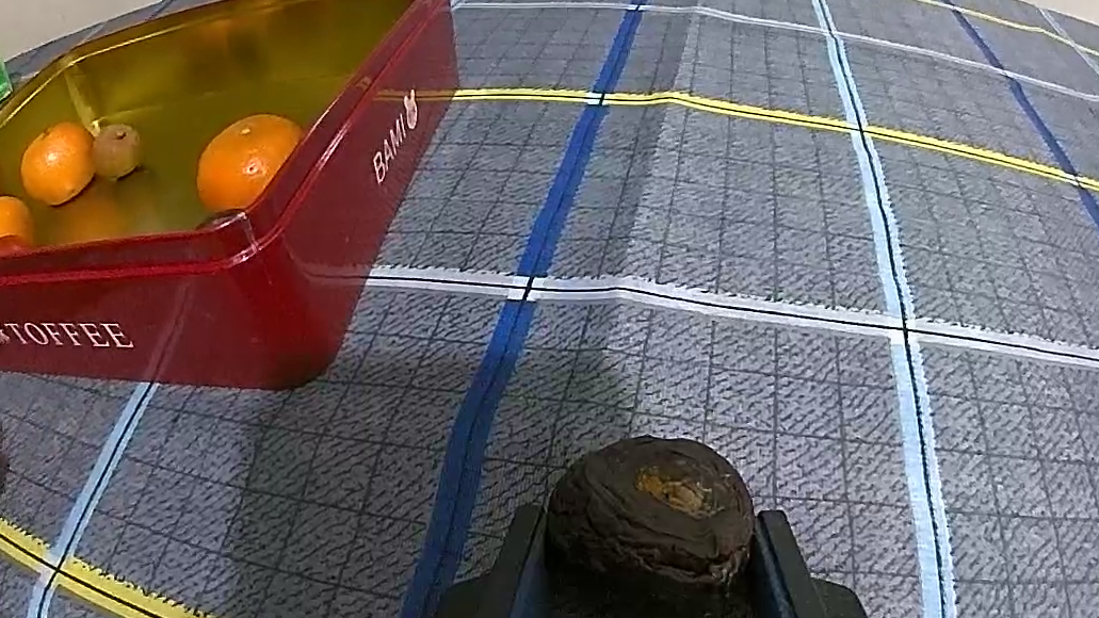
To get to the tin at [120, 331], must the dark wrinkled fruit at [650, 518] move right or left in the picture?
left
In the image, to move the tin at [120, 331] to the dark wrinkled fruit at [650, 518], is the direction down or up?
down
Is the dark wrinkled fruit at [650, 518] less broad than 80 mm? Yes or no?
yes
